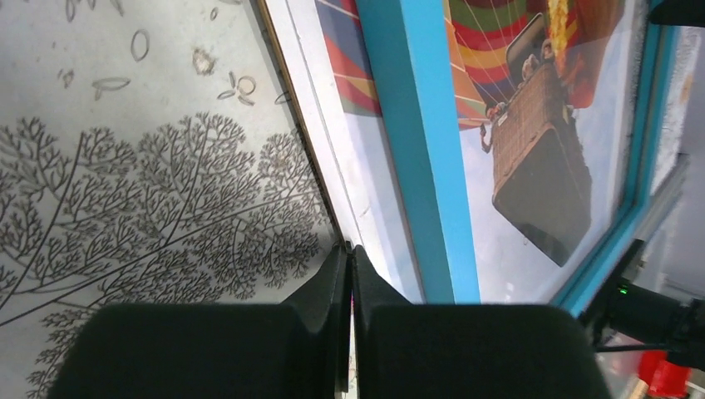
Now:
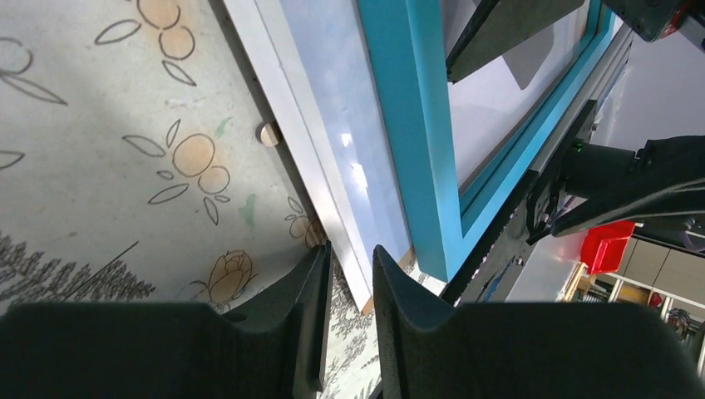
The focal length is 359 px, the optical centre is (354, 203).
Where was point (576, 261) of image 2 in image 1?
[633, 377]
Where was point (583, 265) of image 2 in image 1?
[641, 383]
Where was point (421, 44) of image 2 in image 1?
moved
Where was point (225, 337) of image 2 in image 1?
on the gripper
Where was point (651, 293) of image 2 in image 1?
out of view
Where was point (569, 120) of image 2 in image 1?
[614, 261]
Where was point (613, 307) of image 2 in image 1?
on the gripper
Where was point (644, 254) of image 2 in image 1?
out of view
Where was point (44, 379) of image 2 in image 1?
on the gripper
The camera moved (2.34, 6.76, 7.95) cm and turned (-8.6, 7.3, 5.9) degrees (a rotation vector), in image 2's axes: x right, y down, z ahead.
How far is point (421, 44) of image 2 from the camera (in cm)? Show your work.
In image 1: it moved, so can't triangulate
Depth ≈ 12.2 cm
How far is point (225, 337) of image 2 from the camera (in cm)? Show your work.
In image 1: it moves with the camera, so can't triangulate
Depth ≈ 4.1 cm
